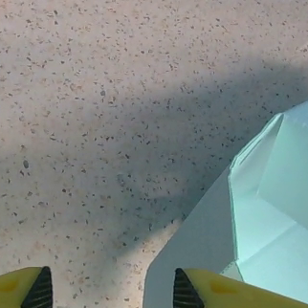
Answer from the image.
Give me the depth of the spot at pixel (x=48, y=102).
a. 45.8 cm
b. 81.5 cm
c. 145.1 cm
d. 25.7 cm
d.
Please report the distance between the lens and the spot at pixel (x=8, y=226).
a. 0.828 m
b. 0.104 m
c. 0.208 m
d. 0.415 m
c.
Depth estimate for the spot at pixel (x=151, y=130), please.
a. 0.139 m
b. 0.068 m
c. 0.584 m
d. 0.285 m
d.
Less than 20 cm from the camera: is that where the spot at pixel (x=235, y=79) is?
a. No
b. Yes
a.
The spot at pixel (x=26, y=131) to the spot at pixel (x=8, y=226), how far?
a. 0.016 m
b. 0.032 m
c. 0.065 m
c.
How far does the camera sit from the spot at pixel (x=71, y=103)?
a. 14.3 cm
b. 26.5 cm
b.
